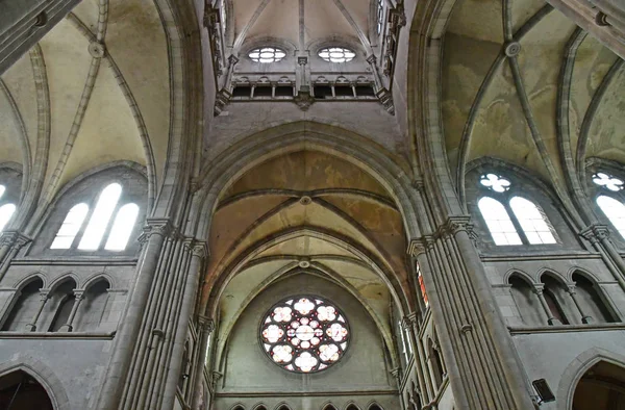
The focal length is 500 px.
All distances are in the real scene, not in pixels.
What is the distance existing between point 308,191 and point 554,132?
24.7 feet

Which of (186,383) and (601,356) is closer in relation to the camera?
(601,356)

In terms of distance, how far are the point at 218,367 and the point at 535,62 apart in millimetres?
14071

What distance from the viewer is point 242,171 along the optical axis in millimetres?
13945

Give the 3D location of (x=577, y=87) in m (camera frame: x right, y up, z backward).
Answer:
(7.54, 3.33, -14.10)

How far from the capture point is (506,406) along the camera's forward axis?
861 cm

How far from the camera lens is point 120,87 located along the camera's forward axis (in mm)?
13148

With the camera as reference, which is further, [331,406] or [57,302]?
[331,406]

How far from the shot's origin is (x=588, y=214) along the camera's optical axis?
1285 cm

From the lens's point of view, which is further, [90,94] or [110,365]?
[90,94]

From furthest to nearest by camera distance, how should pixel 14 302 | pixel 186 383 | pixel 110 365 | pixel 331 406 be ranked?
pixel 331 406 > pixel 186 383 > pixel 14 302 > pixel 110 365

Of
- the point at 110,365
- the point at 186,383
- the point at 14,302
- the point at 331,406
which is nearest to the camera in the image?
the point at 110,365

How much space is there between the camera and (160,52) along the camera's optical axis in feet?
42.3

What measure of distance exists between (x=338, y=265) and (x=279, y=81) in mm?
7301

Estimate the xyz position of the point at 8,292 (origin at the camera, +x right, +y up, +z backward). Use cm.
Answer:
(-652, -189, -1064)

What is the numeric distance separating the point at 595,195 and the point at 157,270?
11.8 metres

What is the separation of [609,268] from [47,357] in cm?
1221

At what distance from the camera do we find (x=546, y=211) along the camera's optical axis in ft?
43.9

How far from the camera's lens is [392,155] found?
1411 centimetres

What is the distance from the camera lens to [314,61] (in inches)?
779

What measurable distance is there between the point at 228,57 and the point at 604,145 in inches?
509

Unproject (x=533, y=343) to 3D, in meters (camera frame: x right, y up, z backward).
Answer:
(4.40, -2.77, -9.86)

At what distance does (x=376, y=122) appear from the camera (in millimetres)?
15289
